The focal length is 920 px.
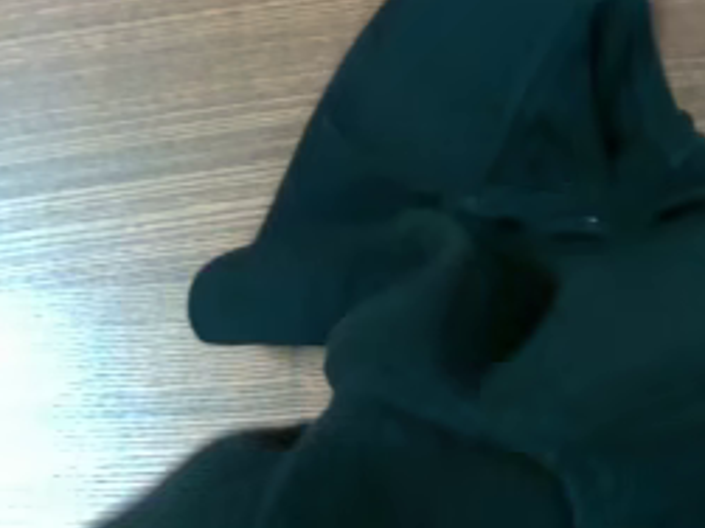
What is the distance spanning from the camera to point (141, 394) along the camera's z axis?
34.3 centimetres

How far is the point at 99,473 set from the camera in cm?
33.9

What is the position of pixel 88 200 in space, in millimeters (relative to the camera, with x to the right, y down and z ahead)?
(-105, -25, 360)

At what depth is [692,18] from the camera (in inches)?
14.02

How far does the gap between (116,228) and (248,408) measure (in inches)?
3.49

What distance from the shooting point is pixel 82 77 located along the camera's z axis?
1.215 feet

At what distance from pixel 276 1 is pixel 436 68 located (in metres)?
0.07

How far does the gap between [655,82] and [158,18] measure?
0.19 meters

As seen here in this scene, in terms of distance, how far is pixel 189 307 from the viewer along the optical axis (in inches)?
13.64

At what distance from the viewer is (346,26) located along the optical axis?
366 mm

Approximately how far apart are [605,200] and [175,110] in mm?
168

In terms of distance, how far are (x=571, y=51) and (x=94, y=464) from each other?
235 mm

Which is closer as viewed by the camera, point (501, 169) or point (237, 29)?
point (501, 169)

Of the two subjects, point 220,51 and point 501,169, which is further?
point 220,51

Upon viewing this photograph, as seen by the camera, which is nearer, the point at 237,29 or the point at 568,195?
the point at 568,195

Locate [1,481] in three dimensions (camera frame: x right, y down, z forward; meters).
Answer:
(-0.136, 0.084, 0.341)

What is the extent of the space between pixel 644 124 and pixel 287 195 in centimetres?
13.2

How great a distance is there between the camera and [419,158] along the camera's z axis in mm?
340

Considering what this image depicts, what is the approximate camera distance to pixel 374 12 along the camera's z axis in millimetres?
366

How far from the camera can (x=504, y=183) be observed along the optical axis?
0.34 meters

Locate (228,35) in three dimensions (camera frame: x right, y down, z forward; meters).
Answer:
(-0.050, -0.091, 0.369)
